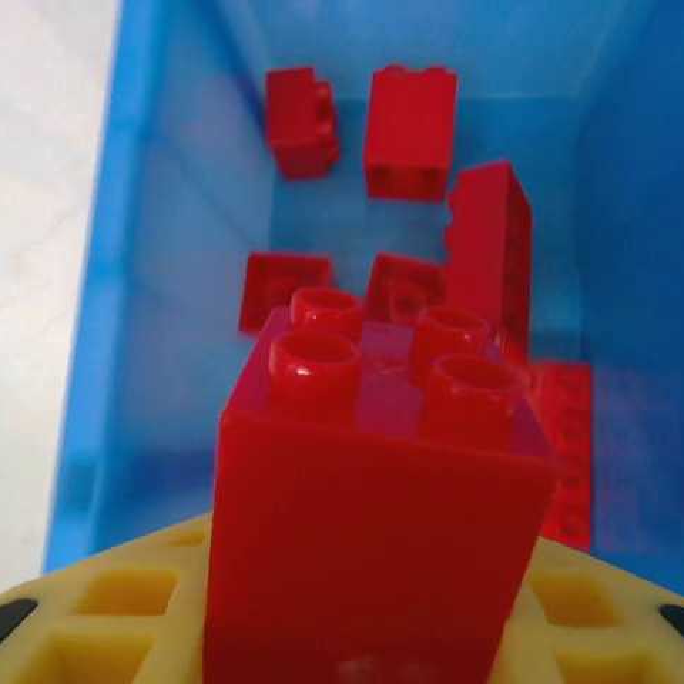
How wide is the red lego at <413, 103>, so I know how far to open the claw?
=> 3.1cm
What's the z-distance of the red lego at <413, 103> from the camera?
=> 20.6cm
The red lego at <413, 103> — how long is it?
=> 4.6cm
